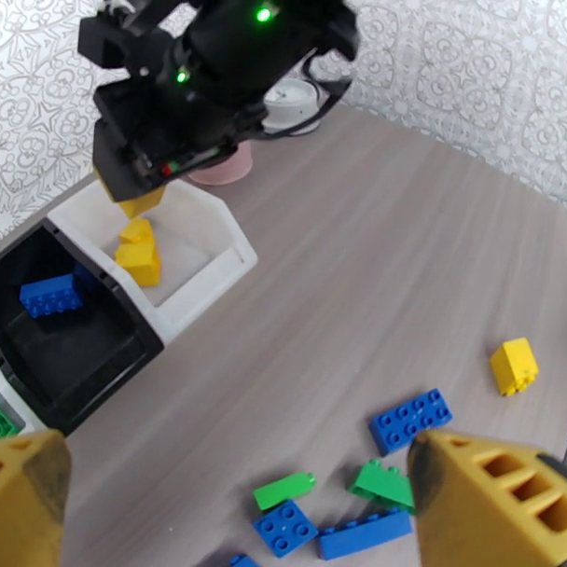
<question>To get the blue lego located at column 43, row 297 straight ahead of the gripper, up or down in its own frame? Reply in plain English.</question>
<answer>In gripper coordinates, the vertical direction toward the blue lego located at column 43, row 297 is down.</answer>
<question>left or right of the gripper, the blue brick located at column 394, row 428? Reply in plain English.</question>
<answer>Looks like right.</answer>
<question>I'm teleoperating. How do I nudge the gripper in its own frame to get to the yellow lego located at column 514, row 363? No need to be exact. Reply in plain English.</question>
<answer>The hand-frame displacement from the fingertips to the yellow lego located at column 514, row 363 is 0.24 metres to the right, 0.11 metres down and 0.14 metres forward.</answer>
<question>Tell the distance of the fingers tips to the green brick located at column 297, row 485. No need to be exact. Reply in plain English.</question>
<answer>Around 0.18 metres to the green brick located at column 297, row 485.</answer>
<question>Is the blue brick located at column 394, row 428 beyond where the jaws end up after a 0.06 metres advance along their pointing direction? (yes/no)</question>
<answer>yes</answer>
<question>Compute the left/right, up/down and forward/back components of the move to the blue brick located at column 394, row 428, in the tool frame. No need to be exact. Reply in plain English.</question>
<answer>The TCP reaches the blue brick located at column 394, row 428 after a tool-frame translation of 0.12 metres to the right, 0.14 metres down and 0.12 metres forward.</answer>
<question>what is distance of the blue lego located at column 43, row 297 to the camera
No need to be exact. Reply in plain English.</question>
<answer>Depth: 0.36 metres.</answer>
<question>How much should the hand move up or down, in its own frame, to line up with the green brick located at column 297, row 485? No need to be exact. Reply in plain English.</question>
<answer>For the arm to point straight at the green brick located at column 297, row 485, its up/down shift in the end effector's frame is 0.15 metres down.</answer>
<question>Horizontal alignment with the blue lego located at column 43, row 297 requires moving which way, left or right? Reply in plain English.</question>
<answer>I'd say left.</answer>
